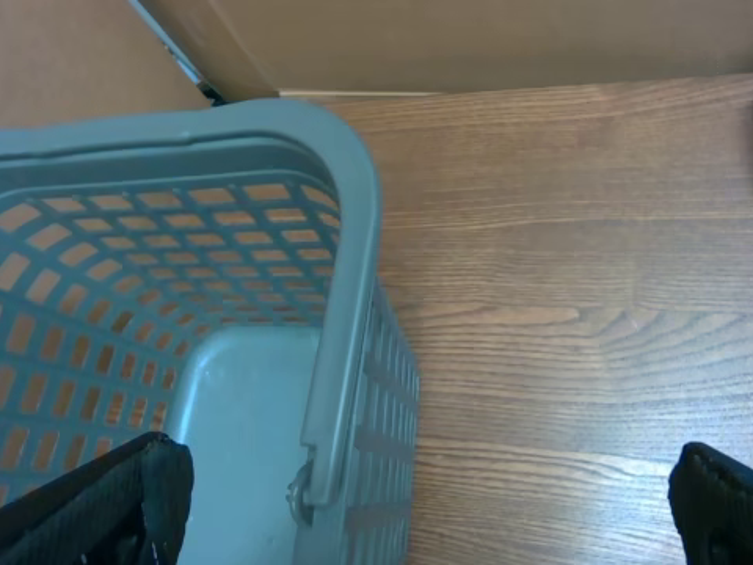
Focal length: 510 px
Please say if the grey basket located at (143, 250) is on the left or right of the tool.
left
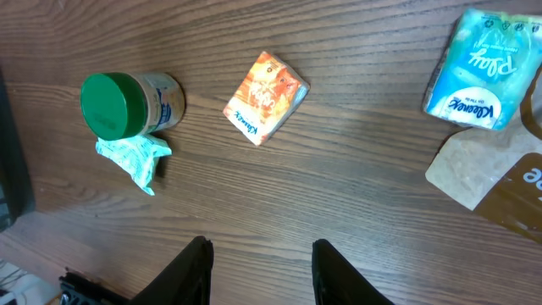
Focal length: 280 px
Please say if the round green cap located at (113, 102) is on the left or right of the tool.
left
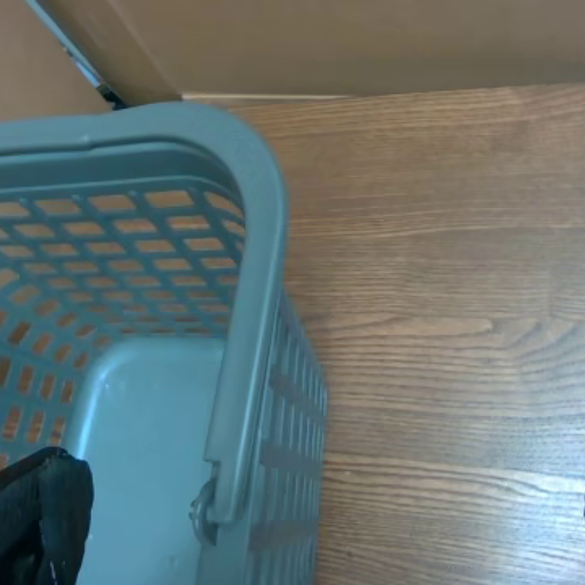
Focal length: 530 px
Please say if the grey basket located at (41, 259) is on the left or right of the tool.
left
